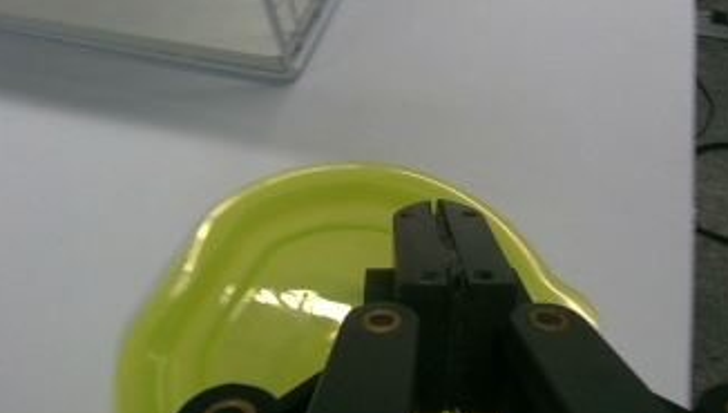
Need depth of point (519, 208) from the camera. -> Its depth is about 19.5 cm.
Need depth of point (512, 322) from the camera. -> Its depth is about 7.1 cm.
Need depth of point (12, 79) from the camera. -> Its depth is about 26.9 cm.
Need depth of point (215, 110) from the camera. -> Its depth is about 24.1 cm.
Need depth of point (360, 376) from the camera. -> Its depth is about 6.1 cm.
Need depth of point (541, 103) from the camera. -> Its depth is about 22.0 cm.
